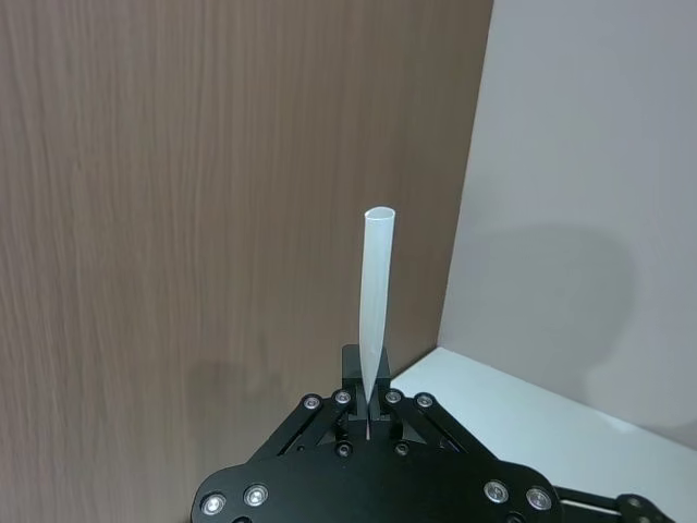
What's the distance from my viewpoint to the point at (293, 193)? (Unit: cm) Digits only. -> 42.6
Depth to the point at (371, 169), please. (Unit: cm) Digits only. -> 52.3
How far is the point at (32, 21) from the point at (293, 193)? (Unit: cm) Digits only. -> 23.8
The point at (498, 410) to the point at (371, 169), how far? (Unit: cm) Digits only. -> 43.7
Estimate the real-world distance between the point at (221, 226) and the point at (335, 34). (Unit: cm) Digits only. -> 22.4
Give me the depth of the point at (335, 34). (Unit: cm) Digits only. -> 42.3
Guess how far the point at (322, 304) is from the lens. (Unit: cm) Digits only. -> 50.0
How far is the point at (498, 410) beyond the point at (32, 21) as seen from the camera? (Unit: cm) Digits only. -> 45.5
